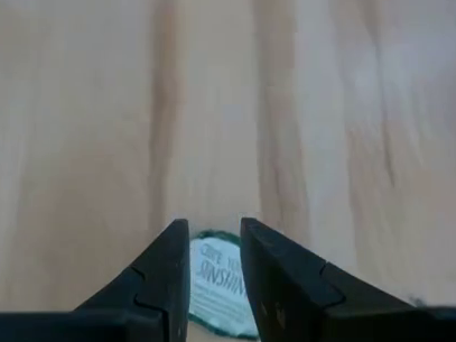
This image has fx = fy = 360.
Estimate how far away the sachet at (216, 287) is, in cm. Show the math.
Physical size ~ 3.5 cm
Opposite edges: (206, 237), (226, 335)
Size in pixels = sqrt((226 - 206)**2 + (335 - 237)**2) = 100 px
Depth = focal length * physical size / size in pixels = 360 * 3.5 / 100 = 12.6 cm
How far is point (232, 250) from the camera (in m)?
0.132
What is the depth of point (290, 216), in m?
0.149
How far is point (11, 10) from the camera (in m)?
0.138
